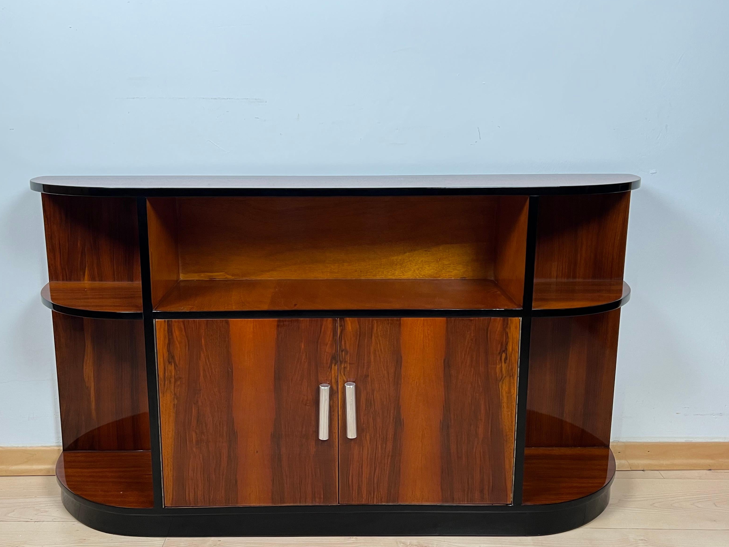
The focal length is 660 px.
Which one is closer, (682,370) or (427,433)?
(427,433)

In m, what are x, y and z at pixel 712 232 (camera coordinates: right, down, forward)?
(1.03, -0.12, 1.98)

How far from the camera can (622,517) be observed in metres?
1.85

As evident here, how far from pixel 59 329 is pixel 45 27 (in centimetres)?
84

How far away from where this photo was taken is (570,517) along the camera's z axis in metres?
1.77

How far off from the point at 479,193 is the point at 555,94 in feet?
1.72

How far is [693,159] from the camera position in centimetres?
192

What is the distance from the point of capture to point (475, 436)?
1.68 metres

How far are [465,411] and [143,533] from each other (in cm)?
90

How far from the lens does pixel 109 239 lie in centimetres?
181

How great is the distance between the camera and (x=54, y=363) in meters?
1.97

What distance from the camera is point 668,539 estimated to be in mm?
1752

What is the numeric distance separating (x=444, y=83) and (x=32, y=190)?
1202 mm

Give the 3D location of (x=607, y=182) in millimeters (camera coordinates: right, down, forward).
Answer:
(578, -217, 1585)

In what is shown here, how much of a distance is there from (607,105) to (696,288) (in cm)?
62

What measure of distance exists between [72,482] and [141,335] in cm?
44

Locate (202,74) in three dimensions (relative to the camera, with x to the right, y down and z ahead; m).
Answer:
(-0.45, -0.55, 1.79)

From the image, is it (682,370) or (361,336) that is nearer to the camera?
(361,336)

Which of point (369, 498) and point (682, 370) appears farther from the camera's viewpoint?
point (682, 370)

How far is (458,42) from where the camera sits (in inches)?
71.2

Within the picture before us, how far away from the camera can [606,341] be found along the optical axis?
196 centimetres
